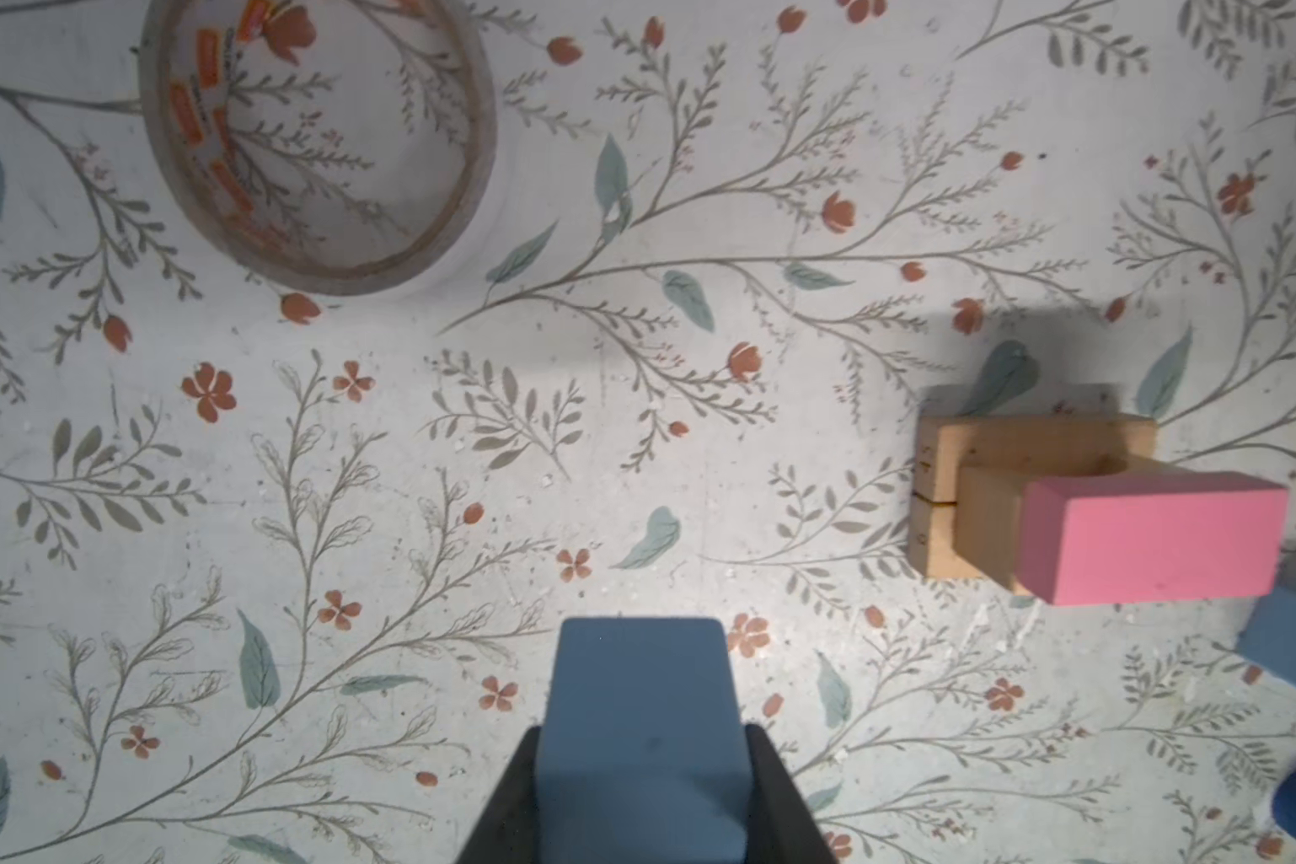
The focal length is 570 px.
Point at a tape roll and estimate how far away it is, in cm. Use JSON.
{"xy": [317, 88], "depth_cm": 17.0}
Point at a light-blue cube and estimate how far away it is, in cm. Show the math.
Pixel: (643, 769)
Edges: (536, 767), (751, 767)
Size in pixels = 751 − 536 = 215 px
Actual size ≈ 3.0 cm
Depth = focal length × actual size / size in pixels = 570 × 3.0 / 215 = 8.0 cm
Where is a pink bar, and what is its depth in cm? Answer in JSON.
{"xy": [1126, 537], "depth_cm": 14.6}
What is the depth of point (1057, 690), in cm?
22.1
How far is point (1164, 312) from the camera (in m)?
0.20
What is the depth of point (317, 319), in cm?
18.1
